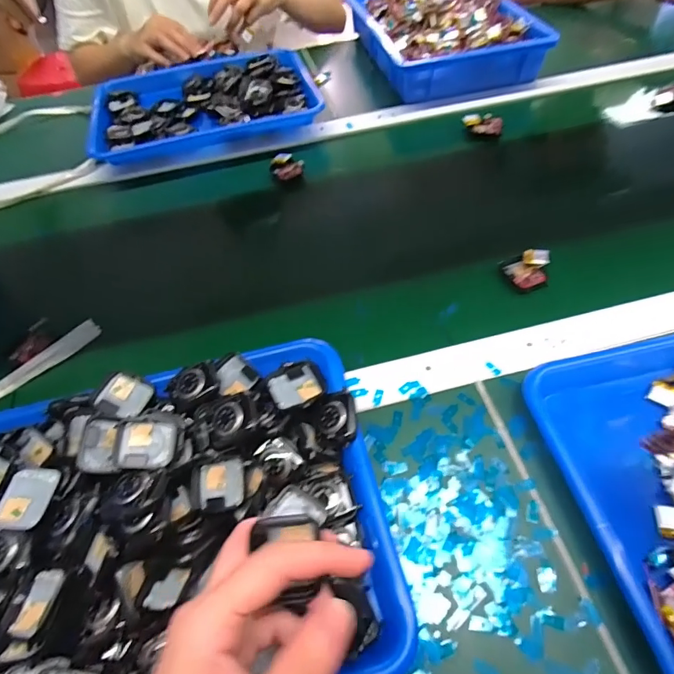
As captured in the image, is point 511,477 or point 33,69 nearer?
point 511,477

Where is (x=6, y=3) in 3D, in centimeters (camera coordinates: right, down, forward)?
(-103.4, -104.1, 136.1)

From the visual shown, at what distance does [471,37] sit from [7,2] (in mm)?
1542

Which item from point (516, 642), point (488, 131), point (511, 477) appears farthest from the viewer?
point (488, 131)

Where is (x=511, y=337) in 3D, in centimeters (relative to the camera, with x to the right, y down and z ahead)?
(16.5, 0.1, 41.2)

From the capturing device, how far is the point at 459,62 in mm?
625

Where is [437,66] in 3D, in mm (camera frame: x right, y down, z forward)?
(144, -386, 623)

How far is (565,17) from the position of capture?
0.79m

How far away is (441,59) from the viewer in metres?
0.62

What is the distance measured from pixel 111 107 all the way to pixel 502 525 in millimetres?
744

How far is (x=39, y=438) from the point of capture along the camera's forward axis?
1.105 ft

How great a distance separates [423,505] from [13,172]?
2.645 ft

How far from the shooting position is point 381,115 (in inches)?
25.49

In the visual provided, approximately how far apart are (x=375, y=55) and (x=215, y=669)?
2.677 feet

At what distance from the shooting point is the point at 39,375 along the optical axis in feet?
1.41

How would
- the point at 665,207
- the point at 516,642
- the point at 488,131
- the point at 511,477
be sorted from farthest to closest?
the point at 665,207
the point at 488,131
the point at 511,477
the point at 516,642

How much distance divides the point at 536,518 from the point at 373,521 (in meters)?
0.12

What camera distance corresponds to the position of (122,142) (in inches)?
23.54

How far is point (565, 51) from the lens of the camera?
76.1 cm

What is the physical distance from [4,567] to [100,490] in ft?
0.22

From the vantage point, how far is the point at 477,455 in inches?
13.74

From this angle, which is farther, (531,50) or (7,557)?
(531,50)

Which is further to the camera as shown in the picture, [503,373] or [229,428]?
[503,373]
